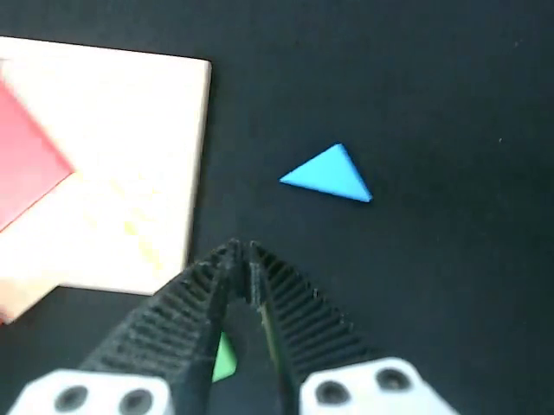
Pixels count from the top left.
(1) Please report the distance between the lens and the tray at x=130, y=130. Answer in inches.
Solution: 8.2 inches
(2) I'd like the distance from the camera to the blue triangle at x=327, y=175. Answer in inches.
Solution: 8.0 inches
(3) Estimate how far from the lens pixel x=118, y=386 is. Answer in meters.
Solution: 0.074 meters
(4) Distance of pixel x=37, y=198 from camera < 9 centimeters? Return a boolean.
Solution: false
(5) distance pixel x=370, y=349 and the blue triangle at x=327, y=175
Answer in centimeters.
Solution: 12.7 centimeters
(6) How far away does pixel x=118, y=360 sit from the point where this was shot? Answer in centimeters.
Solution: 8.2 centimeters
